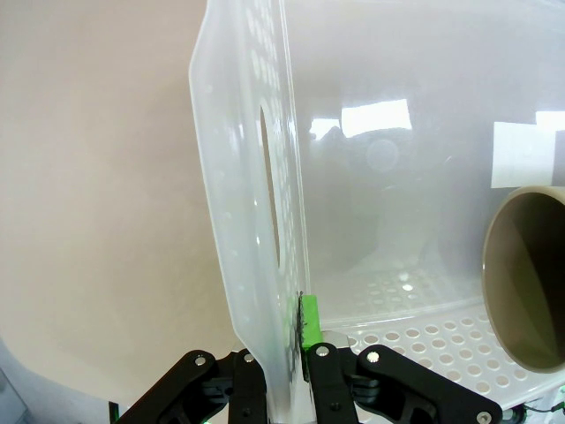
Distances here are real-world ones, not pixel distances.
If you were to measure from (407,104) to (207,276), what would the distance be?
15.6cm

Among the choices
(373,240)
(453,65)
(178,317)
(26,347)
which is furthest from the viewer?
(26,347)

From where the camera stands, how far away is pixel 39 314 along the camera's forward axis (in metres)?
0.254

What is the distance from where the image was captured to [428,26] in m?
0.124

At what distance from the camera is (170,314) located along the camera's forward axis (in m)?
0.219

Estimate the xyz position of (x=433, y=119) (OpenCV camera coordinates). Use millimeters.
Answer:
(75, -48, 140)

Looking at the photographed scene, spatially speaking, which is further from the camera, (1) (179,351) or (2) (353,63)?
(1) (179,351)

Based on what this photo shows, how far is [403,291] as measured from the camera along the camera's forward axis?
0.178 meters

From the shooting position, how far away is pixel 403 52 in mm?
130

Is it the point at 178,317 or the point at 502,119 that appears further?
the point at 178,317

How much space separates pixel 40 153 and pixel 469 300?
1.045ft

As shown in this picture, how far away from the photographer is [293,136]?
0.151m

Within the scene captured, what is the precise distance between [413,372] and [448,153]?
0.113 metres

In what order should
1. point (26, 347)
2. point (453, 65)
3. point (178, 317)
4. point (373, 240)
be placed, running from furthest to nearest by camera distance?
point (26, 347)
point (178, 317)
point (373, 240)
point (453, 65)

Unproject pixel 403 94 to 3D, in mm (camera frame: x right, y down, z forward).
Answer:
(58, -58, 137)

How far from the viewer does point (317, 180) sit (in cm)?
15.9

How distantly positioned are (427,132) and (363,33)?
0.057 metres

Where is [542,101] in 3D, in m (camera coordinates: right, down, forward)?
(0.148, -0.066, 0.129)

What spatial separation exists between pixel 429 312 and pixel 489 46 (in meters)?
0.159

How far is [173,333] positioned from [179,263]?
0.066 meters

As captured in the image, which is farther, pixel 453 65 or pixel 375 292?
pixel 375 292

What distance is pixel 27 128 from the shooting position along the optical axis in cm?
18.1

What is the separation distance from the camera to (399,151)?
0.148 m
